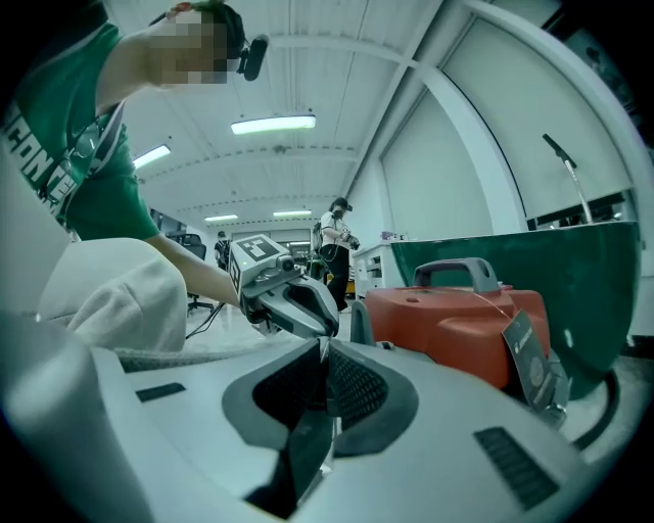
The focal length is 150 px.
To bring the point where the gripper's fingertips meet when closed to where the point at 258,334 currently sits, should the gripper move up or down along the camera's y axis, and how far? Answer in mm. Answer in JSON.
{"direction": "down", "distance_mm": 536}

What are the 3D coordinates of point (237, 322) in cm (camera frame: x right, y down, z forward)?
(-100.7, 64.7, 155.6)

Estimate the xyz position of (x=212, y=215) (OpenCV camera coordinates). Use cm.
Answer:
(-376.4, -166.0, 427.8)

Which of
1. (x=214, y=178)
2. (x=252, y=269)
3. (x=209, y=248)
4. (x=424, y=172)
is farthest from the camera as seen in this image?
(x=209, y=248)

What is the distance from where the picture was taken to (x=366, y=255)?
189.2cm

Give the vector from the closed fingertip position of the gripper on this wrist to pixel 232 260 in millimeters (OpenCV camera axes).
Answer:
(-133, -60, 103)

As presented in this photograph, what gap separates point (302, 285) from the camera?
0.224 meters

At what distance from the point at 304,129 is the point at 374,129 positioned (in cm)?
114.2

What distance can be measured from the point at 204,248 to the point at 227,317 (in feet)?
3.288

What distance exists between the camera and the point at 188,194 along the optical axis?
10.525ft

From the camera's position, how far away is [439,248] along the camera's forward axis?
20.75 inches

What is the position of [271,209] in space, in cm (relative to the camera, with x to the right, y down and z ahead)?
(-173.2, -174.4, 455.1)

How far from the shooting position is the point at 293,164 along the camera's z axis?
296.6 cm

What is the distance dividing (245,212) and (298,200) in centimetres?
178.4

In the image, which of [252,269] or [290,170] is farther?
[290,170]

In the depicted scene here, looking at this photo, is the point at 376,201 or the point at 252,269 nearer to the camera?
the point at 252,269

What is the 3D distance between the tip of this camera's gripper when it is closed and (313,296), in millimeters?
109

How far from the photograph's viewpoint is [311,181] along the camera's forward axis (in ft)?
11.996

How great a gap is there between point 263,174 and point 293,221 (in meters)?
1.881

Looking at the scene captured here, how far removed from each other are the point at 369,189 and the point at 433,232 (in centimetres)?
167.9

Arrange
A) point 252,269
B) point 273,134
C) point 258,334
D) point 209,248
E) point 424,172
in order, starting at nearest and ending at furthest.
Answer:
1. point 252,269
2. point 258,334
3. point 424,172
4. point 273,134
5. point 209,248

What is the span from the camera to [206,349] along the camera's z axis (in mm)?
815

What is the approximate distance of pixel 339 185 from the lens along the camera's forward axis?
392.4cm

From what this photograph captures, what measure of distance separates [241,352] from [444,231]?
6.678 ft

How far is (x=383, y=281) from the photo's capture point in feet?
4.894

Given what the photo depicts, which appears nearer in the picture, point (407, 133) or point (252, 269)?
point (252, 269)

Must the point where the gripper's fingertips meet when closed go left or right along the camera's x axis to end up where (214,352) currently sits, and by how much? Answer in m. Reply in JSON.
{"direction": "left", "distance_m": 0.720}
